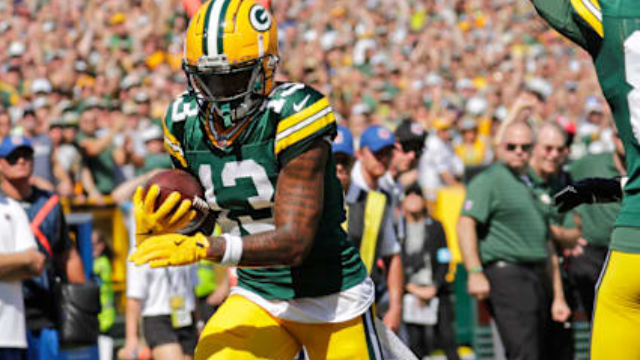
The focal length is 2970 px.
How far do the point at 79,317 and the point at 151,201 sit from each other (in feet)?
33.8

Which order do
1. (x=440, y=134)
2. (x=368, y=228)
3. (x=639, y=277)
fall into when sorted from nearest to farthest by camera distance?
(x=639, y=277) → (x=368, y=228) → (x=440, y=134)

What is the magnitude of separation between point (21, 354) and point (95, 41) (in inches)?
930

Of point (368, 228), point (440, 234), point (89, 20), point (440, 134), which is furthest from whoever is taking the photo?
point (89, 20)

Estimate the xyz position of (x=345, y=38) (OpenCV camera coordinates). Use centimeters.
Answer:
(38, -211, 4420)

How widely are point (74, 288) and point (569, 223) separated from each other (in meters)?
3.65

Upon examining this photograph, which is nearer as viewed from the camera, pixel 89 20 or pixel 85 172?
pixel 85 172

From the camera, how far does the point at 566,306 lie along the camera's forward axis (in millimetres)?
19213

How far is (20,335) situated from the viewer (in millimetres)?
15136

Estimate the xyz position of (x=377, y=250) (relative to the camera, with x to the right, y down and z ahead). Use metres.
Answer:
(0.32, 0.39, 16.50)

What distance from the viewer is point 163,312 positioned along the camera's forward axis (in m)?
18.9

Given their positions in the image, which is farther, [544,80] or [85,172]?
[544,80]

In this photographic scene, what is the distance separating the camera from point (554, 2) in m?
9.01

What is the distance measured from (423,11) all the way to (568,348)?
3026cm

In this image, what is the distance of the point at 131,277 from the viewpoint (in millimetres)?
18994

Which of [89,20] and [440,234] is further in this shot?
[89,20]

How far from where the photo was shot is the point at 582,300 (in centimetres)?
2087

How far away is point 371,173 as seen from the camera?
17.2 meters

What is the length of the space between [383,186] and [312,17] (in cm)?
2681

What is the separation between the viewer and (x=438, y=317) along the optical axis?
26529 mm

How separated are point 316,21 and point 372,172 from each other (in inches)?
1101

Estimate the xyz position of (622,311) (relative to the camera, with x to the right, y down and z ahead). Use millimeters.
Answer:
(903, 391, 8840)

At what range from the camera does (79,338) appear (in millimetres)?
19604
